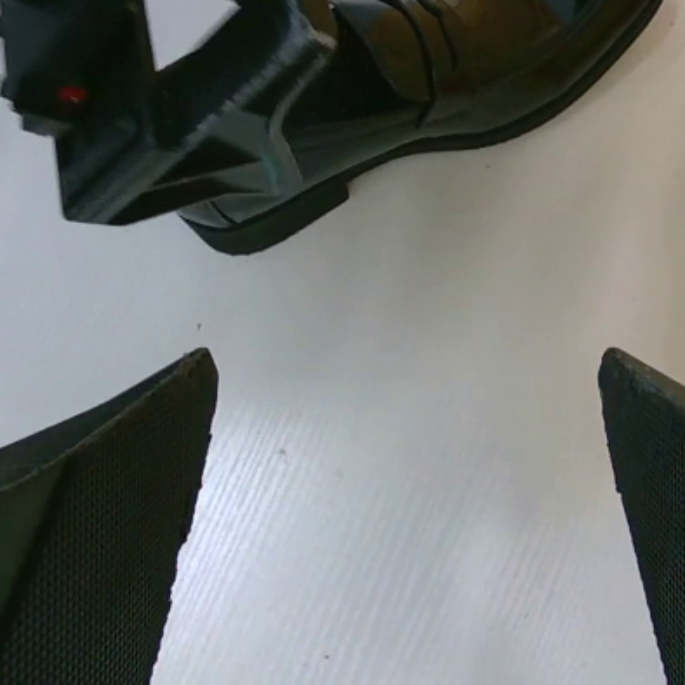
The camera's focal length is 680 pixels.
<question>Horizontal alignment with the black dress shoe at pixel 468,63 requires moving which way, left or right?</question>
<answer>Right.</answer>
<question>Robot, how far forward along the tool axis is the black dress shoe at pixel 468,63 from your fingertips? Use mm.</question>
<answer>224 mm.</answer>
